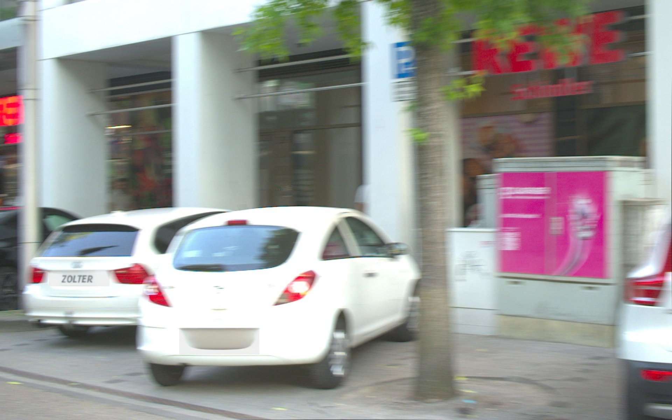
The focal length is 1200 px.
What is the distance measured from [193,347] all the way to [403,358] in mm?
2451

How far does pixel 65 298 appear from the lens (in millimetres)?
12732

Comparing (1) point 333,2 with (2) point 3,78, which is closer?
(1) point 333,2

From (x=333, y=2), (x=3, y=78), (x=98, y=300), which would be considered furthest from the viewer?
(x=3, y=78)

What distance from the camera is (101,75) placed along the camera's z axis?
20593mm

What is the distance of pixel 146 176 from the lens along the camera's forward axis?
25.0 m

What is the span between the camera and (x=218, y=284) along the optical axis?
968 cm

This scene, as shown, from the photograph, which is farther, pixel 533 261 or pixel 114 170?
pixel 114 170

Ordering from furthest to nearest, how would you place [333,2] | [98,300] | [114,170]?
[114,170] → [98,300] → [333,2]

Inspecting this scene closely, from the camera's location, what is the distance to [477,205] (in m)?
18.3

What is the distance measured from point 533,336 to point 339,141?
12.6m

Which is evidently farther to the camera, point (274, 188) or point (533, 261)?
point (274, 188)

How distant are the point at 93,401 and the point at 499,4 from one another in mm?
4514

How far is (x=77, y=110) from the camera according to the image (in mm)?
20275

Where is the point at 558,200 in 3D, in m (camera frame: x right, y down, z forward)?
(2.20, -0.06, 11.73)

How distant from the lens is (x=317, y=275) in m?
9.63

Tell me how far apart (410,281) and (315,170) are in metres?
12.1

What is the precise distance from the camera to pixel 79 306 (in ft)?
41.3

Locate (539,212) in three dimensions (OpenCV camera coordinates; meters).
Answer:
(2.05, 0.07, 11.93)

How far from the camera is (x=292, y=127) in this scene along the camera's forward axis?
23.3m

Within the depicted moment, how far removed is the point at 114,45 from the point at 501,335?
927 cm

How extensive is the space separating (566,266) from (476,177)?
22.0 ft

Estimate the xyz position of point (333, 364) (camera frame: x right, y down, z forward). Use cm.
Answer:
(0, 127, 964)
